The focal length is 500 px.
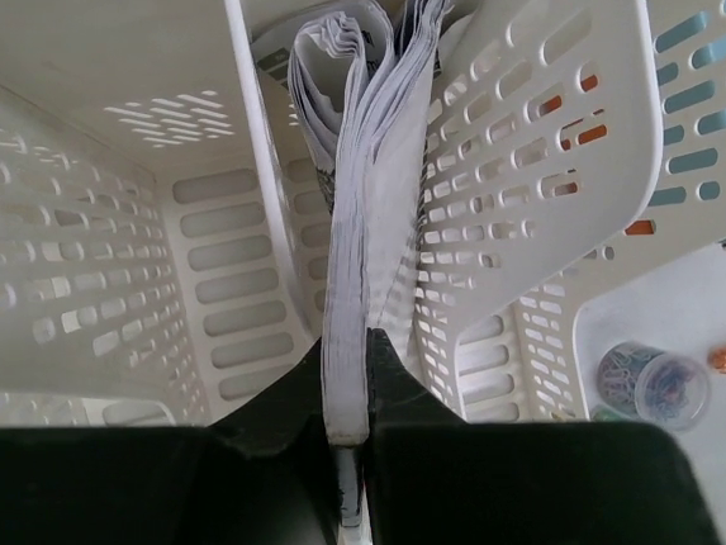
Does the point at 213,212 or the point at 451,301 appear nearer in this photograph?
the point at 451,301

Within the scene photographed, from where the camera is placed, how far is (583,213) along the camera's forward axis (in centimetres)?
13.4

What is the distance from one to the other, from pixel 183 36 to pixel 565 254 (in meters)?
0.14

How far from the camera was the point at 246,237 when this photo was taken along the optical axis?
352mm

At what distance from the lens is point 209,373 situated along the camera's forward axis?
352 mm

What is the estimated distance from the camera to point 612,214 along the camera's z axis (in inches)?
4.77

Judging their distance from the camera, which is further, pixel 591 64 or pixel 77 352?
pixel 77 352

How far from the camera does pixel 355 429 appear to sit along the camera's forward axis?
0.08 metres

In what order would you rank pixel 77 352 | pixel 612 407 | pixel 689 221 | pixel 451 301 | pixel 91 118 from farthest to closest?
1. pixel 612 407
2. pixel 451 301
3. pixel 91 118
4. pixel 689 221
5. pixel 77 352

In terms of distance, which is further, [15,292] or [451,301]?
[451,301]

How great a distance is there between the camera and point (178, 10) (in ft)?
0.48

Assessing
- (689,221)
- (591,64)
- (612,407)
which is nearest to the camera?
(591,64)

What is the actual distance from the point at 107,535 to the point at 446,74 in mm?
203

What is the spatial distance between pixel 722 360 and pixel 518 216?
35.6 cm

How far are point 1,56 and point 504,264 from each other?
0.18m

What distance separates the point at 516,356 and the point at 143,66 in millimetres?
322

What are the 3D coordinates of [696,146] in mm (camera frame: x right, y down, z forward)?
(129, -49, 189)

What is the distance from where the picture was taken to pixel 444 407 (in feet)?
0.28

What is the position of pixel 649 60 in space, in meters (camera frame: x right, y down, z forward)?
(0.059, -0.044, 0.101)

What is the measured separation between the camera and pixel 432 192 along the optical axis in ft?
0.86

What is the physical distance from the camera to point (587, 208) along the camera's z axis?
0.432 ft

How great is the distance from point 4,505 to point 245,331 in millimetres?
331

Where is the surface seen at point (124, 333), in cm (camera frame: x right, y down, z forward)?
(-10.6, 2.7, 22.2)
